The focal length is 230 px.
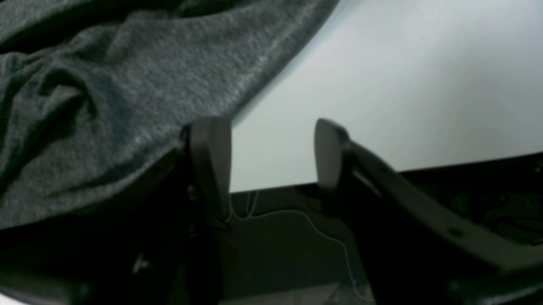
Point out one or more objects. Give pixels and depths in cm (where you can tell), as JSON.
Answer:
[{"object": "t-shirt", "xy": [106, 105], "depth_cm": 15.3}, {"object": "table", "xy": [403, 77], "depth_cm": 17.8}, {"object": "thin white cable", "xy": [322, 234]}]

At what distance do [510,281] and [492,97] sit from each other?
0.685 feet

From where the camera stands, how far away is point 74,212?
154 millimetres

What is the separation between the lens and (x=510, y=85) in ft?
0.612

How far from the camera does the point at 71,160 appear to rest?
153 mm

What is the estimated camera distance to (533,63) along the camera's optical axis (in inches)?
7.46

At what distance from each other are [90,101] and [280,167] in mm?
136

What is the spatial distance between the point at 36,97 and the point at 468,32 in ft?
1.059

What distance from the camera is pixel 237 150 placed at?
16.4 centimetres

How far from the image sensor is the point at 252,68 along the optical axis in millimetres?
166

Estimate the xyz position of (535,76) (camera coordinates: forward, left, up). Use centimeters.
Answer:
(18.9, -21.9, 6.3)

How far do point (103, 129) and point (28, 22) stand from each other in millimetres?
92

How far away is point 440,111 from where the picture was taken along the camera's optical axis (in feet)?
0.588

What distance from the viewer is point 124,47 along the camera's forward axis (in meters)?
0.160

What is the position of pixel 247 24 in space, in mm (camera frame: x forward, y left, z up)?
(166, 18, 92)
